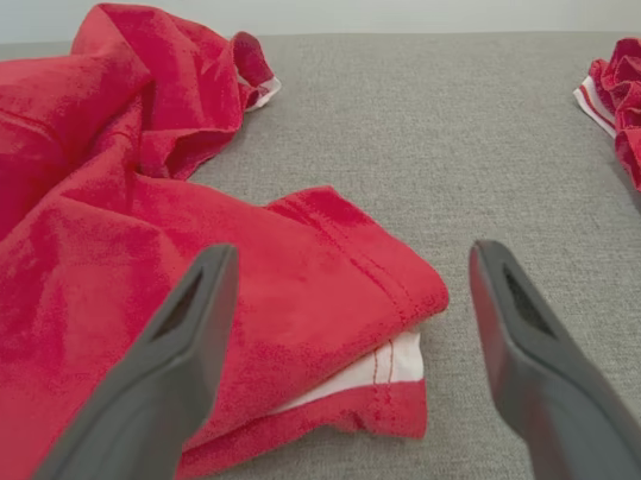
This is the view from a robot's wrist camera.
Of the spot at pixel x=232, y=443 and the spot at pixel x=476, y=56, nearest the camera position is the spot at pixel x=232, y=443.
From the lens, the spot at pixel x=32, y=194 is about 23.5 centimetres away.
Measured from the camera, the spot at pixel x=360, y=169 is 28.7 centimetres away.
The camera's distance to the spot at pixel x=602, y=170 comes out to 28.1 centimetres.
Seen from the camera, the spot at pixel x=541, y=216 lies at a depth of 25.4 centimetres.
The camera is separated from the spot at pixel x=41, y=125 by 24.1 centimetres.
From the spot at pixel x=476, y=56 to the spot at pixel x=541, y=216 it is 20.2 centimetres.
